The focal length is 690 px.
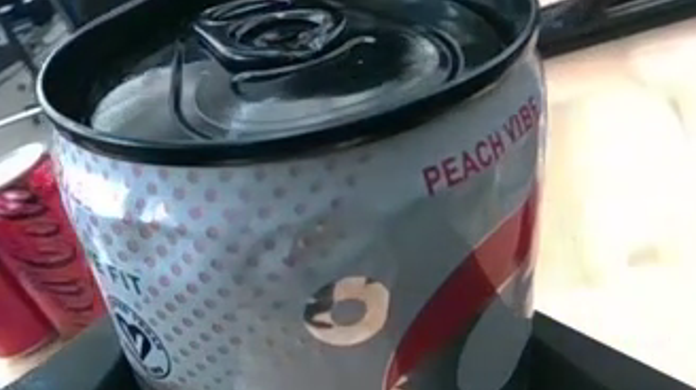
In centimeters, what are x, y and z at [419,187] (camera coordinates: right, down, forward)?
(0.6, -0.1, 6.3)

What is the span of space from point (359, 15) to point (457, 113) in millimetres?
30

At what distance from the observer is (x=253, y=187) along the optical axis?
5.9 centimetres

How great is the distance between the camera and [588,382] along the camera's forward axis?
0.271 feet

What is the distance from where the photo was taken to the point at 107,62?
3.25 inches

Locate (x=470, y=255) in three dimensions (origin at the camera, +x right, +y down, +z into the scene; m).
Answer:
(0.012, 0.006, 0.069)

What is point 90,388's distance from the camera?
71 millimetres

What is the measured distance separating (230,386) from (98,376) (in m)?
0.016

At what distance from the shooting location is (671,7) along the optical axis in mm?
595

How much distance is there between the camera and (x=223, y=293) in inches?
2.54

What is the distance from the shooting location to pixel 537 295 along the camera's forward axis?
39.9 cm

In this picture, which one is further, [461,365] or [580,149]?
[580,149]

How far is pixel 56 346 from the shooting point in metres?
0.440

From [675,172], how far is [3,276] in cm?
42.5

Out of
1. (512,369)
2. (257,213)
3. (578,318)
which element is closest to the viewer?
(257,213)

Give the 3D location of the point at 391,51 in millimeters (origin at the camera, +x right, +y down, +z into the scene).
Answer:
(5, -16, 78)

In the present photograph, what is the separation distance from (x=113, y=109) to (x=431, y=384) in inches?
1.82

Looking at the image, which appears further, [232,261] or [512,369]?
[512,369]

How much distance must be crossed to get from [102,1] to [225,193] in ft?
0.257

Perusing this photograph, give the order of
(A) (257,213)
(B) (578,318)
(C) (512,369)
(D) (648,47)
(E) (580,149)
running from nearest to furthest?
(A) (257,213), (C) (512,369), (B) (578,318), (E) (580,149), (D) (648,47)

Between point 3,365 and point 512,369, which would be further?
point 3,365

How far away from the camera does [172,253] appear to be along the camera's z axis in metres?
0.063

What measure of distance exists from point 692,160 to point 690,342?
0.505 feet
